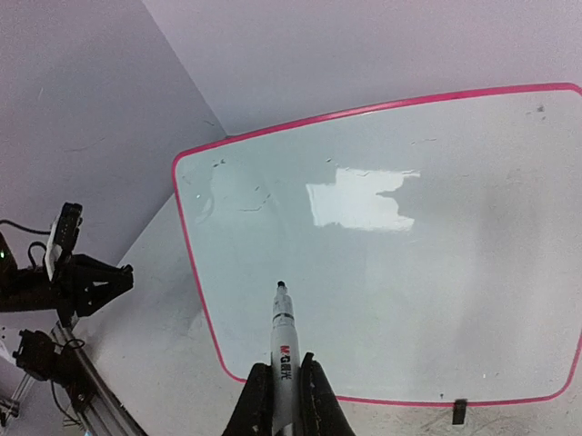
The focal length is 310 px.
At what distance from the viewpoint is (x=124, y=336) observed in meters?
0.561

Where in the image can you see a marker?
(283, 318)

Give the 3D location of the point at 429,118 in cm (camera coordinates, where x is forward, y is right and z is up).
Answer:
(21.2, 11.1, 7.7)

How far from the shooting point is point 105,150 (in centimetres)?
70.5

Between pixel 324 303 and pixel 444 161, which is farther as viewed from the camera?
pixel 324 303

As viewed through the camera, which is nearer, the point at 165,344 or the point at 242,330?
the point at 242,330

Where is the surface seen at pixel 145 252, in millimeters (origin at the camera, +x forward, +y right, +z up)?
(724, -342, -83)

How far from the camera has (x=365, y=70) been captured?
0.568m

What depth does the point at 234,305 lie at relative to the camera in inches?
13.54

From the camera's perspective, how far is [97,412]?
0.441 m

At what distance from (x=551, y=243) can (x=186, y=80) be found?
0.958 m

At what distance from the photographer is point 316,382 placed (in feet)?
0.258

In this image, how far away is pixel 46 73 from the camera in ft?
1.764

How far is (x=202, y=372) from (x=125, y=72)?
0.749 m

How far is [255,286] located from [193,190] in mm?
123

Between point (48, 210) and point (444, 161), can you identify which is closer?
point (444, 161)

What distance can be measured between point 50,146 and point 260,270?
0.635 metres

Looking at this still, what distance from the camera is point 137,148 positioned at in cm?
77.9
